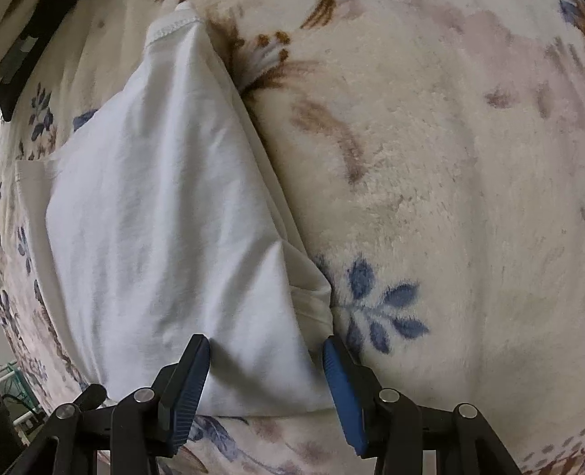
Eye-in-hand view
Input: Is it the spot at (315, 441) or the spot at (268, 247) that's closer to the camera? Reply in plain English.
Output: I'd say the spot at (268, 247).
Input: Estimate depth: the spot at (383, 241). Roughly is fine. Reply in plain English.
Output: Estimated at 108 mm.
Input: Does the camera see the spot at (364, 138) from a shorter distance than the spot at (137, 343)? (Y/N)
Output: Y
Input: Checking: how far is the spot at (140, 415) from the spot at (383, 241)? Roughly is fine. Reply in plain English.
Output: Straight line: 105 mm.
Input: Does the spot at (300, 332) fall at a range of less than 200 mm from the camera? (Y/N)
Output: Y
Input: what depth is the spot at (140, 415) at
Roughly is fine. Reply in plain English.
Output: Close to 56 mm.
